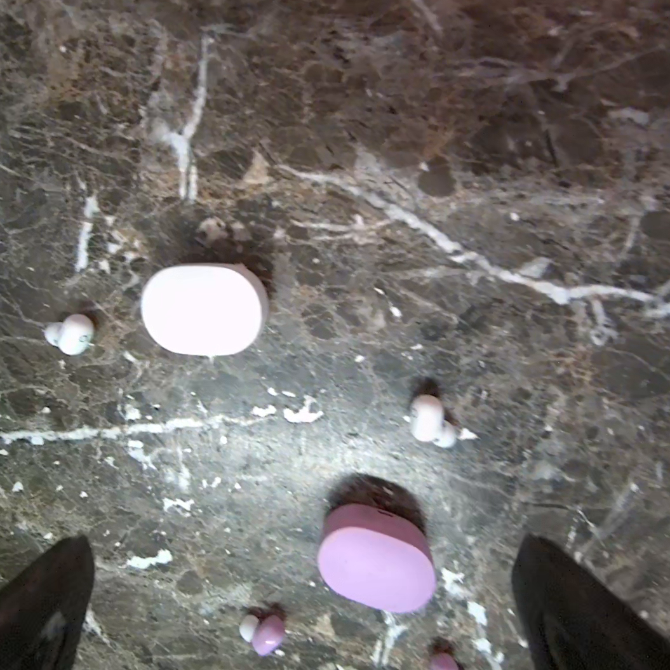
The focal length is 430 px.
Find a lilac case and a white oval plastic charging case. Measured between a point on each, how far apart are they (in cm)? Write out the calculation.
Lilac case: at (375, 555), depth: about 21.2 cm
White oval plastic charging case: at (205, 307), depth: about 20.0 cm
Difference in the image plane: about 14.1 cm
Depth difference = 21.2 - 20.0 = 1.2 cm
Total distance = sqrt(difference in the image plane^2 + depth difference^2) = sqrt(14.1^2 + 1.2^2) = 14.2 cm
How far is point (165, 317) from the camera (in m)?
0.203
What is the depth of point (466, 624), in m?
0.240
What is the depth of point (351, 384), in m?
0.223
